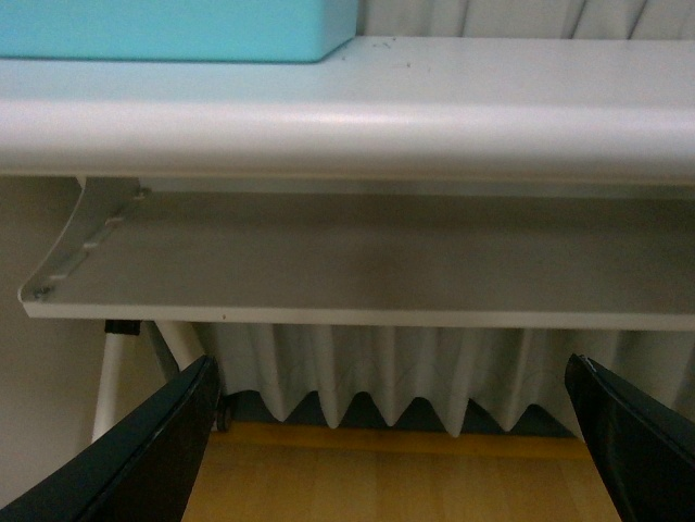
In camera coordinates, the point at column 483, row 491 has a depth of 80.4 cm.
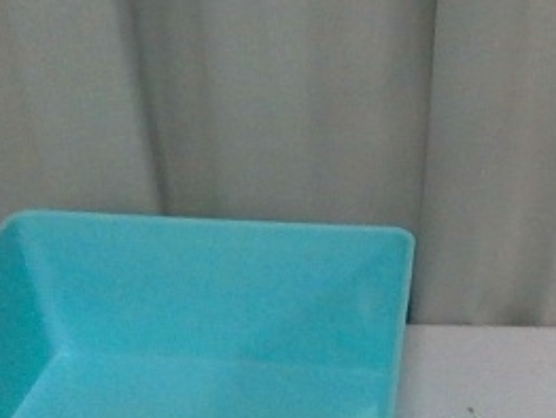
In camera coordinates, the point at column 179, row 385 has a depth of 52.8 cm.
